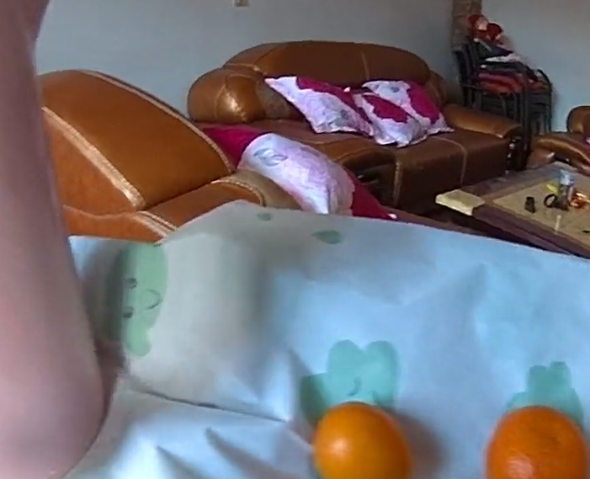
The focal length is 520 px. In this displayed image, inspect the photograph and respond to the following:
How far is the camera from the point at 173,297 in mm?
236

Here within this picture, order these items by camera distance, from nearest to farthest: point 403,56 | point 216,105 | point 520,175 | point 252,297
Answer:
point 252,297
point 520,175
point 216,105
point 403,56

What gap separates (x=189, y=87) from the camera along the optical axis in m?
2.538

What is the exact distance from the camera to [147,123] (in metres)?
1.061

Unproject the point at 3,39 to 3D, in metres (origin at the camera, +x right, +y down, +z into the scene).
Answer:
(-0.087, -0.069, 0.139)

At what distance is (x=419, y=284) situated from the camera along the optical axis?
234 mm

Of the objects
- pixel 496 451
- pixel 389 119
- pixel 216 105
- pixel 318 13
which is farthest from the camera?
pixel 318 13

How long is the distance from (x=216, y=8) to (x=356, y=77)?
0.884 m

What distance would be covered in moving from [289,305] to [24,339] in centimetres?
11.5

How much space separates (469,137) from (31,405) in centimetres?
318.3

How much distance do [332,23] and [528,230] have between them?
7.176 feet

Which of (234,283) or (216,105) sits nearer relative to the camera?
(234,283)

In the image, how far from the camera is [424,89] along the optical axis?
3.437 metres

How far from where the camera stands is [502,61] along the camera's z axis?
144.65 inches

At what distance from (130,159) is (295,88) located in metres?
1.553

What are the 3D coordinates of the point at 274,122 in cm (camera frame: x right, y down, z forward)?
(-7.5, -53.8, 233.7)

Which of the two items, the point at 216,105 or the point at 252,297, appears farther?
the point at 216,105

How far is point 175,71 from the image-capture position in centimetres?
245.6

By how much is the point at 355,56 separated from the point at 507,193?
5.216 feet

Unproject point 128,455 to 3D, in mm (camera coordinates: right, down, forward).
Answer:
(-64, 85, 182)

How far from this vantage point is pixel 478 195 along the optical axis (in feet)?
5.586

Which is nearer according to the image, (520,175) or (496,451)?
(496,451)

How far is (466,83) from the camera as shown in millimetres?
3947
